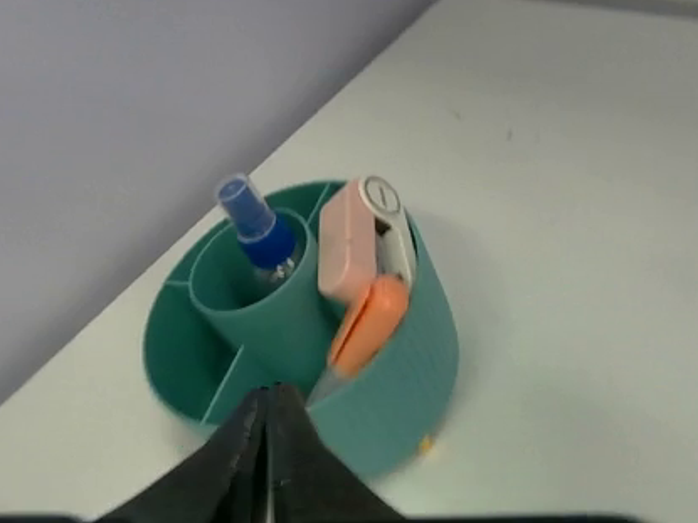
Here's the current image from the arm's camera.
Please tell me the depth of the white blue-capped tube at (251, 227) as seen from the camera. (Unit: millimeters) 275
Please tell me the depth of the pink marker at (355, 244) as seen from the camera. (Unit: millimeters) 278
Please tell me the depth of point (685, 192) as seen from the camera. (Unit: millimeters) 375
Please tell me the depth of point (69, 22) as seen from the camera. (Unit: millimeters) 450
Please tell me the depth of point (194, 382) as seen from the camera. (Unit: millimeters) 334
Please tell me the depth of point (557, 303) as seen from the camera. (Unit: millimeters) 358
